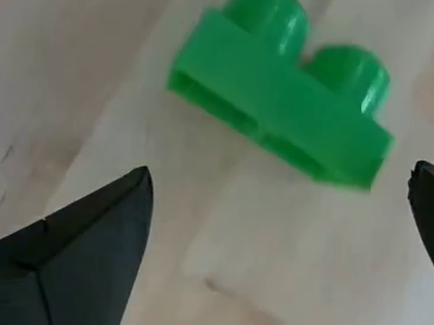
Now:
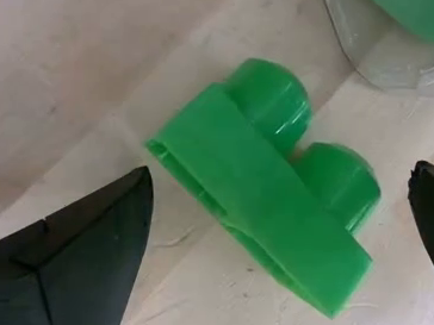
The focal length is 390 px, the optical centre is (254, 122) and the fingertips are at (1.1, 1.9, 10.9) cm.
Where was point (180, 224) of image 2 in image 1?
[218, 150]
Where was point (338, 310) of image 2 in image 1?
[372, 180]
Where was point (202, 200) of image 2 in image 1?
[231, 122]
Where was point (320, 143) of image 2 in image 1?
[325, 45]
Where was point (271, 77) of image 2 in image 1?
out of view
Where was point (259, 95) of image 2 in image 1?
[258, 13]
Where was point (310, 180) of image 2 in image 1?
[323, 78]
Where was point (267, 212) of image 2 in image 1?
[292, 113]
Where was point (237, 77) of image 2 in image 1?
[234, 0]
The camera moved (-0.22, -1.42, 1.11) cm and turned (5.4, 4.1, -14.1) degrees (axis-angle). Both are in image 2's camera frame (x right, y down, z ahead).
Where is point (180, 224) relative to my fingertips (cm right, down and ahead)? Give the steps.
In image 1: (218, 150)
Lens distortion: small
With the camera's turn undone = (218, 150) rotated by (-5.4, -4.1, 14.1) degrees = (179, 174)
Shift in y = 174 − 224 = -50 px
Pixels from centre = 174 − 122 = 52 px
Depth = (focal length × move down − pixels from centre × move ahead) ÷ shift = (390 × (-1.42) − 52 × 1.11) ÷ (-50) = (-553.8 − 57.72) ÷ (-50) = -611.52 ÷ (-50) = 12.2 cm
Right of the camera = (x − centre x) × depth ÷ focal length = (180 − 254) × 12.2 ÷ 390 = -2.3 cm
Down from the camera = (y − centre y) × depth ÷ focal length = (224 − 122) × 12.2 ÷ 390 = 3.2 cm
From the fingertips = (right, down, depth) − fingertips = (-2.3, 3.2, 12.2) − (1.1, 1.9, 10.9) = (-3.4, 1.3, 1.3) cm
Between the fingers? maybe
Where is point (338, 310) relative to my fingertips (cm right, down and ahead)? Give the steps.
In image 1: (372, 180)
Lens distortion: small
With the camera's turn undone = (372, 180) rotated by (-5.4, -4.1, 14.1) degrees = (322, 240)
Shift in y = 240 − 310 = -70 px
Pixels from centre = 240 − 122 = 118 px
Depth = (focal length × move down − pixels from centre × move ahead) ÷ shift = (390 × (-1.42) − 118 × 1.11) ÷ (-70) = (-553.8 − 130.98) ÷ (-70) = -684.78 ÷ (-70) = 9.8 cm
Right of the camera = (x − centre x) × depth ÷ focal length = (338 − 254) × 9.8 ÷ 390 = 2.1 cm
Down from the camera = (y − centre y) × depth ÷ focal length = (310 − 122) × 9.8 ÷ 390 = 4.7 cm
From the fingertips = (right, down, depth) − fingertips = (2.1, 4.7, 9.8) − (1.1, 1.9, 10.9) = (1.0, 2.8, -1.1) cm
Between the fingers? no
